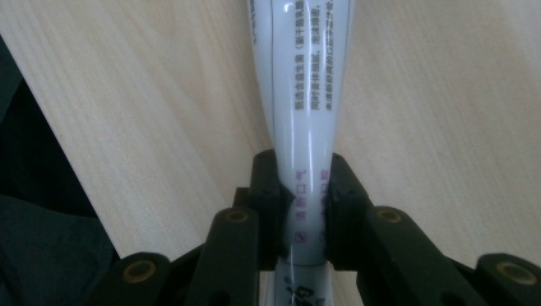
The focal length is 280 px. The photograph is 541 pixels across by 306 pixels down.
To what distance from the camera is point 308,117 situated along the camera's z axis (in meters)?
0.077

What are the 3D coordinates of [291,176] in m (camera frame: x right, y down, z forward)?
(0.006, 0.007, 0.079)

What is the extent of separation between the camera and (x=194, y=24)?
0.376 feet

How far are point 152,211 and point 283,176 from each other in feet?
0.242

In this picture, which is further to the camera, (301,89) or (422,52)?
(422,52)

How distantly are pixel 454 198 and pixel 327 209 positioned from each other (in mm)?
79

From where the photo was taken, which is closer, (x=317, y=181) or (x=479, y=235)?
(x=317, y=181)

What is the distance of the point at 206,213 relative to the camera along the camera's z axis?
0.405ft

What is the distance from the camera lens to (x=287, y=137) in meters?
0.078

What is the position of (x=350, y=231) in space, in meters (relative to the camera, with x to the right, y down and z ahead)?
(0.021, 0.021, 0.074)

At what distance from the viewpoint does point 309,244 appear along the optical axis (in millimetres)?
76

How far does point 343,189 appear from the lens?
75 millimetres

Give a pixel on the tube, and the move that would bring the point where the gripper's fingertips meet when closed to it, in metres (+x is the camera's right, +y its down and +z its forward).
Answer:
[304, 82], offset (0.000, -0.026, -0.037)

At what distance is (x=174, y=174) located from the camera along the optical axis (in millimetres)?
122

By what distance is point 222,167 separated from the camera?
0.121m

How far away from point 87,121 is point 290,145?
0.095m
